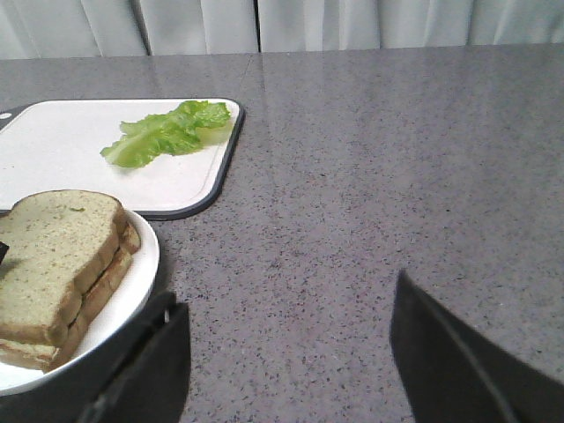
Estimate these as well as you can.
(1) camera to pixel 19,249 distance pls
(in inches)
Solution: ~12.8 in
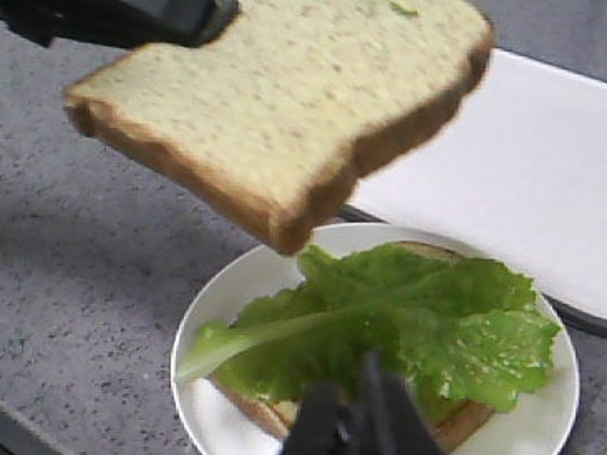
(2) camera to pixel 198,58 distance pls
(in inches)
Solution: ~12.1 in
